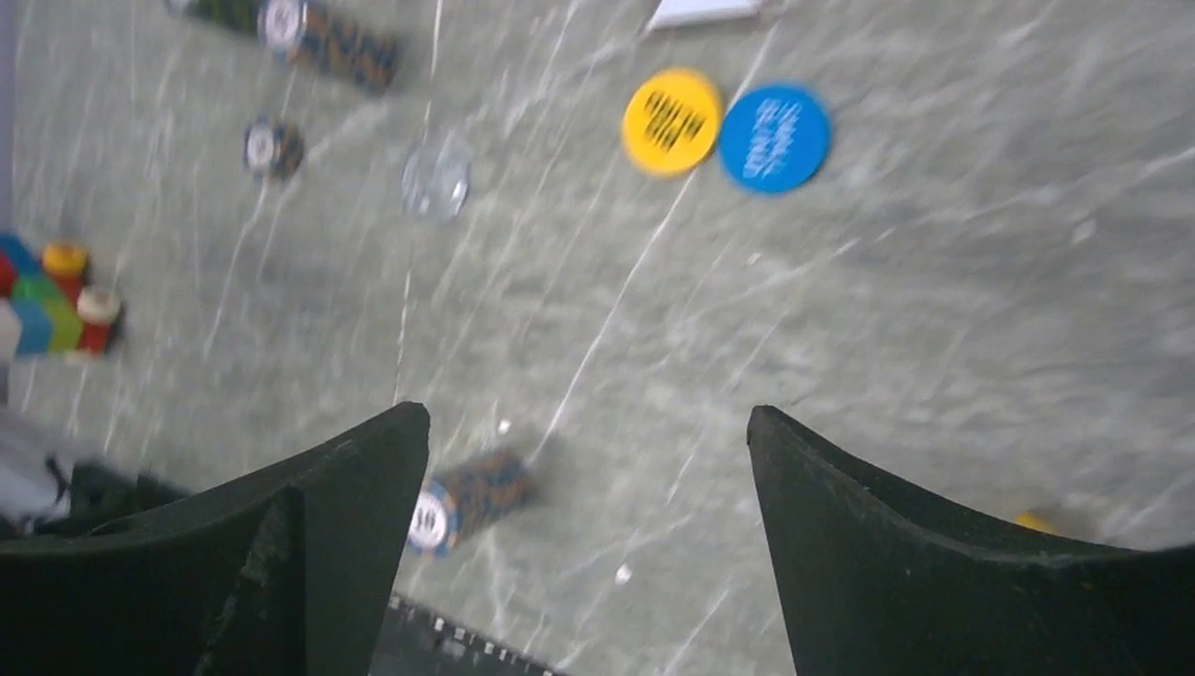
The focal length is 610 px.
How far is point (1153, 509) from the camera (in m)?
0.235
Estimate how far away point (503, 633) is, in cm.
36.9
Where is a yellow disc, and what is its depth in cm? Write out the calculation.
Location: (674, 109)
Endpoints: (672, 69), (672, 175)
Size in pixels = 175 - 69 = 106 px
True size ≈ 5.2 cm
Depth = focal length · true size / size in pixels = 610 · 5.2 / 106 = 29.9 cm
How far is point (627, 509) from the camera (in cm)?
33.0
